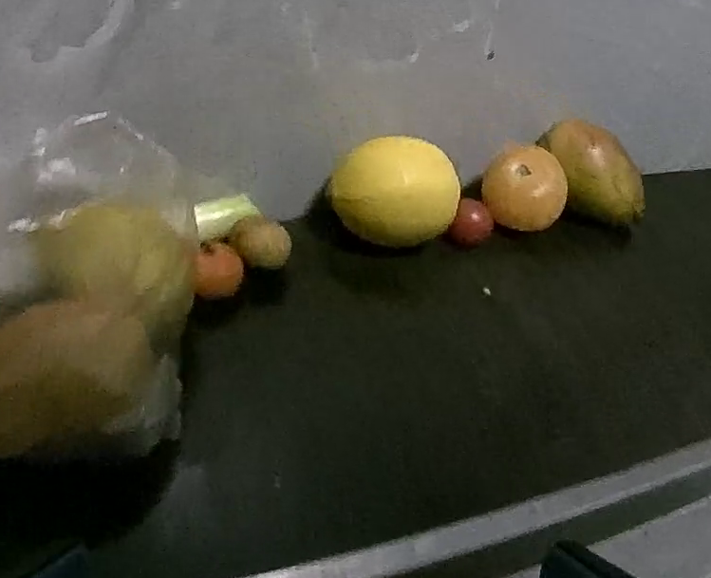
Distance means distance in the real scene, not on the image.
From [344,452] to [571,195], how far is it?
0.658ft

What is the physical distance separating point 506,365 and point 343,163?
0.394 feet

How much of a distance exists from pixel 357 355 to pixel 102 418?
0.374 feet

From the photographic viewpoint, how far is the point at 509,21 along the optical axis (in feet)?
1.056

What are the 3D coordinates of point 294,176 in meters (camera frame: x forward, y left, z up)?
(0.334, 0.029, 0.055)

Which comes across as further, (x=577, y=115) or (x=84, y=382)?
(x=577, y=115)

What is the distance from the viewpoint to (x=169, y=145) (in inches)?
11.63

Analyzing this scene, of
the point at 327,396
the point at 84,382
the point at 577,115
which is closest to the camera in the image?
the point at 84,382

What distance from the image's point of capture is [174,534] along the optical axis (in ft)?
0.719

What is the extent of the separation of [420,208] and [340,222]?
0.169 ft

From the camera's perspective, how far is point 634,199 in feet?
1.174

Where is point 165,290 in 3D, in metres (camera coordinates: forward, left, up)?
(0.244, 0.068, 0.000)

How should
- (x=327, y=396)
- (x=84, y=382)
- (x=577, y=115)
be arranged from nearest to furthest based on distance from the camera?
(x=84, y=382), (x=327, y=396), (x=577, y=115)

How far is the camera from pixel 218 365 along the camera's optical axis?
275 mm

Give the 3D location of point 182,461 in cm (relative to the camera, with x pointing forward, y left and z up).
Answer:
(24.0, 6.3, -6.2)

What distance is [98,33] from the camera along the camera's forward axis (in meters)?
0.248

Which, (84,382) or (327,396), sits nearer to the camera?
(84,382)

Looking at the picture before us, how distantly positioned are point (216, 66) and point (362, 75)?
0.069 metres

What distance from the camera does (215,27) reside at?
26.8 cm

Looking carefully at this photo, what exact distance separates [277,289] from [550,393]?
5.05 inches

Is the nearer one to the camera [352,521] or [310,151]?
[352,521]

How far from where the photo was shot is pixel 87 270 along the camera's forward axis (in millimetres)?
231

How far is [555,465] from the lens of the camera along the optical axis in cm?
25.8
